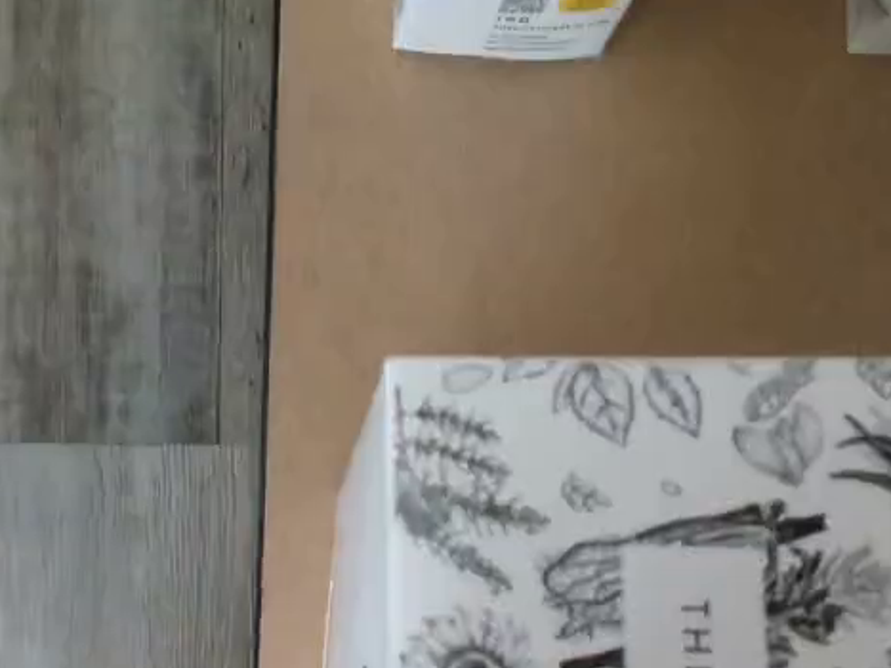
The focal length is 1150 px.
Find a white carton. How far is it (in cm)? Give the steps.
Location: (472, 16)
Opposite edges: (395, 19), (621, 19)
Apparent span = 621 - 395 = 226 px
Physical span ~ 5.8 cm
Depth = focal length * physical span / apparent span = 1150 * 5.8 / 226 = 29.5 cm
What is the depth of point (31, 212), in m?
0.39
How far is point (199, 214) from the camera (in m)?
0.39
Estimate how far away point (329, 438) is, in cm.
31.0
